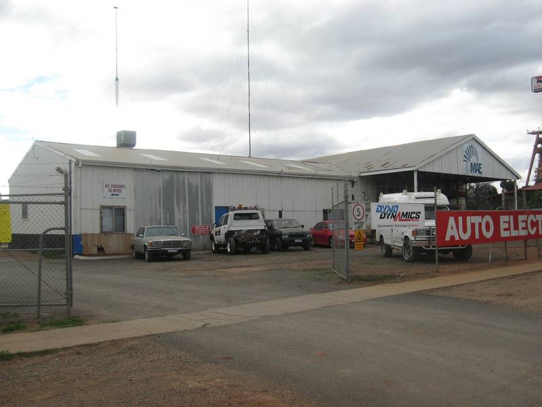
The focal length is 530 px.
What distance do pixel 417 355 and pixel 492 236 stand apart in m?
12.2

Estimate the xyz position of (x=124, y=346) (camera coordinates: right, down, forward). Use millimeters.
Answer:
(-2057, 2000, 7441)

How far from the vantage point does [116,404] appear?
5094 millimetres

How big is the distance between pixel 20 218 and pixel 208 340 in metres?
24.0

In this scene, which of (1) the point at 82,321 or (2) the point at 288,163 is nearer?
(1) the point at 82,321

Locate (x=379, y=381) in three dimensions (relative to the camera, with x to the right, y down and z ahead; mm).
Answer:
(1158, 1907, 5688)

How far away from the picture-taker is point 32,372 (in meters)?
6.37

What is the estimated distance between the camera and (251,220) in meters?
25.3

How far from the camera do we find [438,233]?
52.0 feet

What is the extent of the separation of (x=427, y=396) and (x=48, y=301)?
27.7 ft

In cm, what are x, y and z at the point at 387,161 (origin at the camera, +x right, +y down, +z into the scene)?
(758, -270, 3441)

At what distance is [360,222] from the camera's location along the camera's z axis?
13.7 metres

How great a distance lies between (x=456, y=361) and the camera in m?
6.43

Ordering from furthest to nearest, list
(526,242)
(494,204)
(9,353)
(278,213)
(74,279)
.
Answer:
(494,204), (278,213), (526,242), (74,279), (9,353)

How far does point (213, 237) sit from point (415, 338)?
776 inches

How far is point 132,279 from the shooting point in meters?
15.5

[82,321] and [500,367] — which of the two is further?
[82,321]

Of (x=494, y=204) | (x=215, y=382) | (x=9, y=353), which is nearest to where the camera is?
(x=215, y=382)

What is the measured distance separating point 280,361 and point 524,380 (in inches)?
107

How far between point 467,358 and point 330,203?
1084 inches

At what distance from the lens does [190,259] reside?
23359mm

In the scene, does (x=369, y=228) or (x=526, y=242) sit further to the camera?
(x=369, y=228)

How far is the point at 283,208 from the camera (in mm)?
31781
